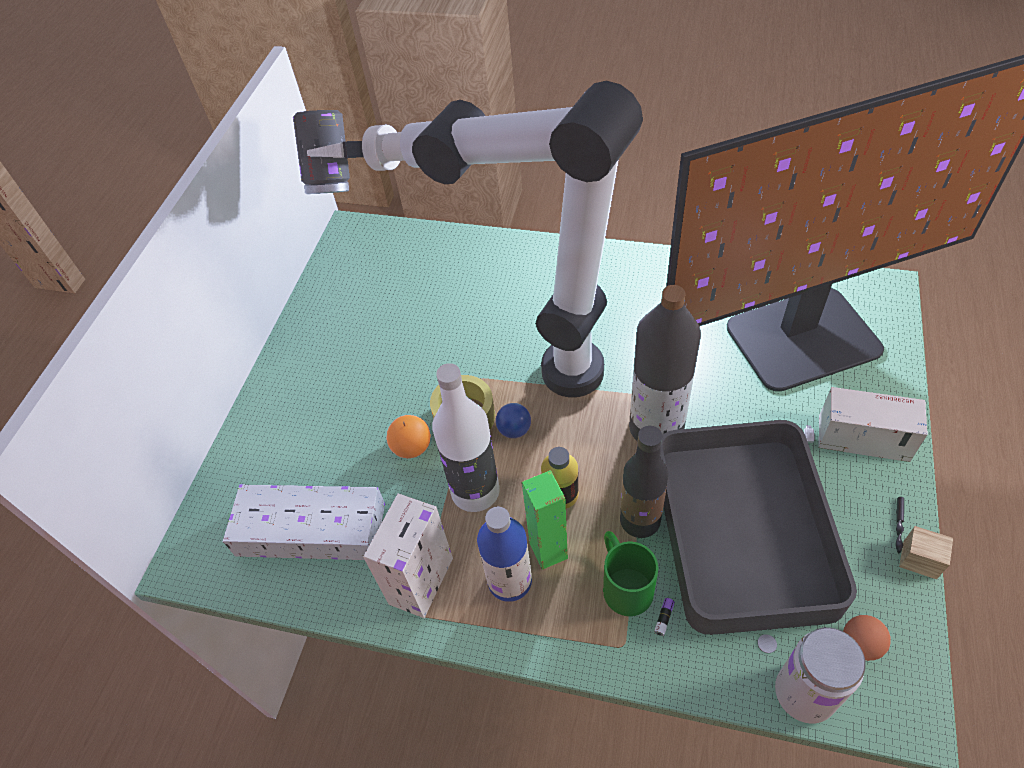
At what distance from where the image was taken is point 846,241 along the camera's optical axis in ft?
3.89

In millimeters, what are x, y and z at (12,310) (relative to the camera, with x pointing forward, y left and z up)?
(2527, 1579, 232)

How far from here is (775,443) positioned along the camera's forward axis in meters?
1.25

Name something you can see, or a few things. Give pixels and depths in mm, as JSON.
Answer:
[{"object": "mug", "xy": [628, 574], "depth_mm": 1134}]

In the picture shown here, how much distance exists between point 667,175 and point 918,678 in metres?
1.97

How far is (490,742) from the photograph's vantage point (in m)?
1.66

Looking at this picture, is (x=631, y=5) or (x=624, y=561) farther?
(x=631, y=5)

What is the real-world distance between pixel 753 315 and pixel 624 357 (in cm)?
24.0

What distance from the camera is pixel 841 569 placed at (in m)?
1.08

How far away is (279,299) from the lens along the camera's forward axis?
4.861 ft

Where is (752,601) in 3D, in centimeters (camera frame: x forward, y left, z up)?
(110.1, -33.1, -30.0)

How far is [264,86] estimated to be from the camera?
133.1 cm

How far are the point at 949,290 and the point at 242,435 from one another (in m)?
1.98

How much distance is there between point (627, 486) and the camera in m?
1.07

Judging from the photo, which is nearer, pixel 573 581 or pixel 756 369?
pixel 573 581

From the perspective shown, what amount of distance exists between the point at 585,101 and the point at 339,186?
477mm

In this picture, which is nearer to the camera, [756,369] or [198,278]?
[198,278]

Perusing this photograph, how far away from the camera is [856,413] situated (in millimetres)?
1179
